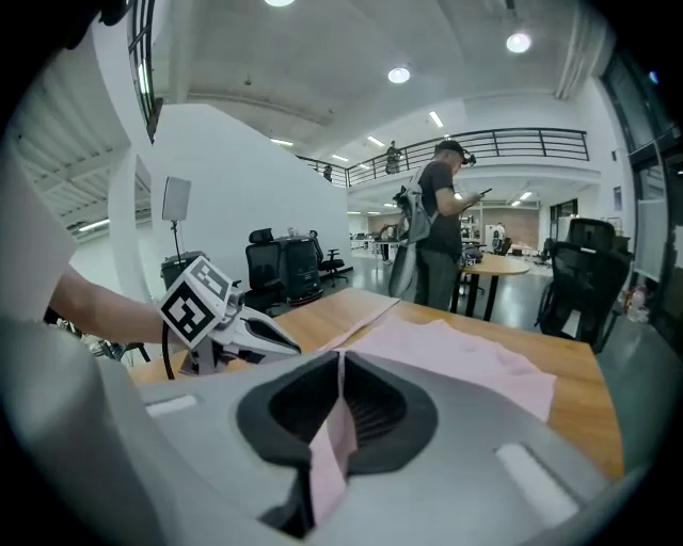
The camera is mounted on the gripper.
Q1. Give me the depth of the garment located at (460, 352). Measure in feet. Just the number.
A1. 1

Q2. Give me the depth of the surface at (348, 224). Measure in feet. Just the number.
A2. 14

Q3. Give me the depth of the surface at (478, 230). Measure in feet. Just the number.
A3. 11

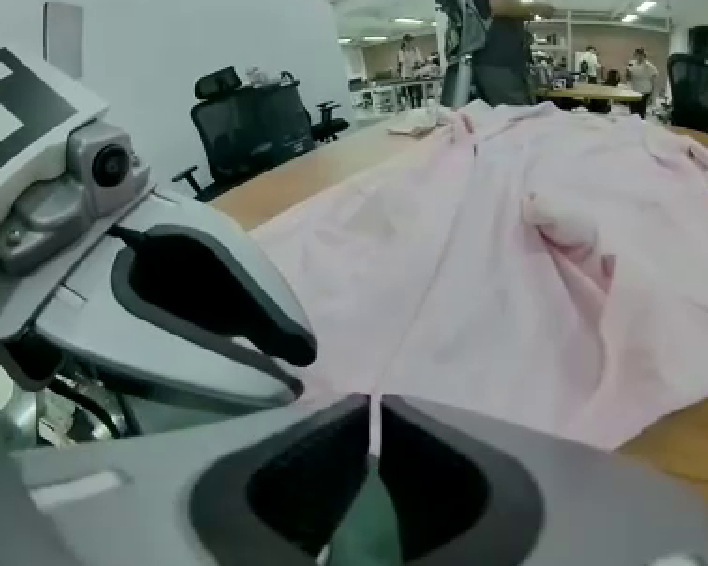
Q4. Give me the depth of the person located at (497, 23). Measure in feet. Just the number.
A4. 3

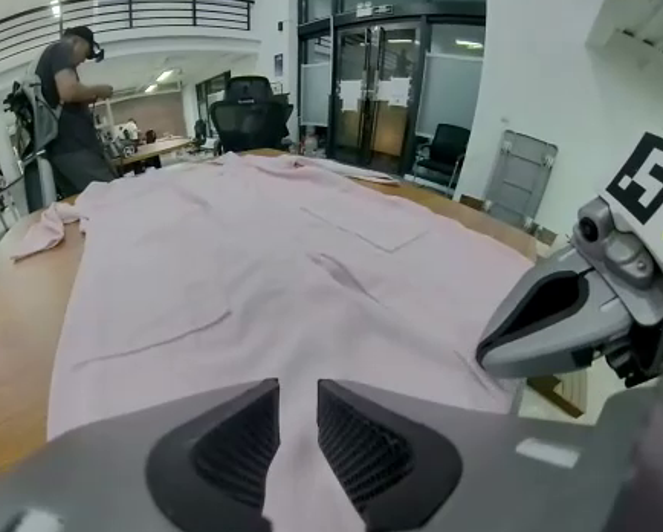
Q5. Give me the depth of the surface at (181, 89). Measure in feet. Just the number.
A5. 14

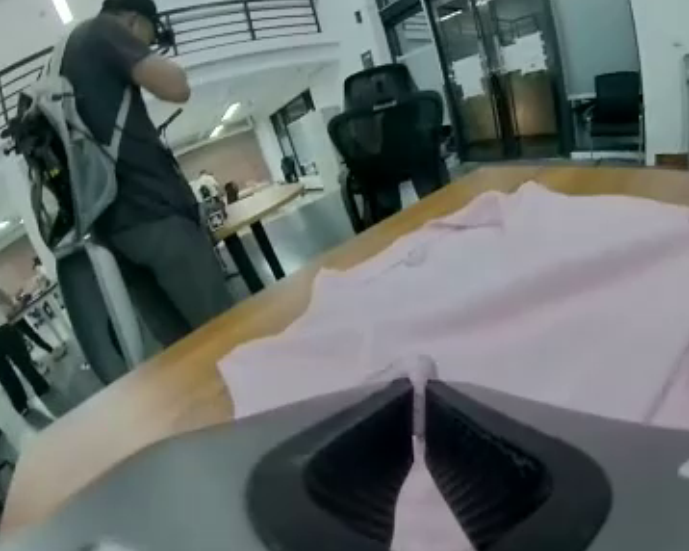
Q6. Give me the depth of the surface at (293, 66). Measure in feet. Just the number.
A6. 14

